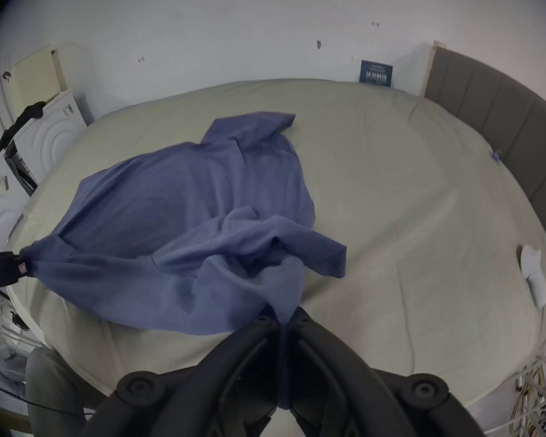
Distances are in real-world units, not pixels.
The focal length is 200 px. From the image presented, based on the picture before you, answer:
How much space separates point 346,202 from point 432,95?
0.93 m

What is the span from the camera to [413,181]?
1.015ft

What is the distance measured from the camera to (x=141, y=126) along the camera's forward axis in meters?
0.60

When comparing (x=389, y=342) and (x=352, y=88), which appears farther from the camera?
(x=352, y=88)

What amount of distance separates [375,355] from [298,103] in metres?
0.64

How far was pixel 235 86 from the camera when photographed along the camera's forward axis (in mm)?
760

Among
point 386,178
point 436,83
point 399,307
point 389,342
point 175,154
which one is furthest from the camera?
point 436,83

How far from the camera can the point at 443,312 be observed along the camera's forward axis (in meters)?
0.17

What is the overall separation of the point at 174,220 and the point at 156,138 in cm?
38.3

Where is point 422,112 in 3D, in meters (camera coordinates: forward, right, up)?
(0.518, 0.534, 0.391)

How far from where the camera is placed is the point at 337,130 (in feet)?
1.40

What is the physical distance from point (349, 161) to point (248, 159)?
19.1 centimetres

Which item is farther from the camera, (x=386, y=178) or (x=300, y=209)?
(x=386, y=178)

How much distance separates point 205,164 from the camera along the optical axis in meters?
0.33

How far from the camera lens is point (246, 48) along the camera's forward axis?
751 mm

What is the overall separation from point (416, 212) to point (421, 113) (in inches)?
20.57

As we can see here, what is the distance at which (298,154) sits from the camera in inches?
14.75

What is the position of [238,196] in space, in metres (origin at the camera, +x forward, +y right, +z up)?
(0.285, -0.050, 0.031)

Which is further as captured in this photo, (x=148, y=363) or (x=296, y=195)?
(x=296, y=195)

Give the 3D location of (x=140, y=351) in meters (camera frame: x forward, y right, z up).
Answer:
(0.180, -0.172, -0.166)

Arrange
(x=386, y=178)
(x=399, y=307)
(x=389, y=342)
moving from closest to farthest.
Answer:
(x=389, y=342) → (x=399, y=307) → (x=386, y=178)

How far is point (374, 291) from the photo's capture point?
0.686 ft

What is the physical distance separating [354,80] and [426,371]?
3.805 feet
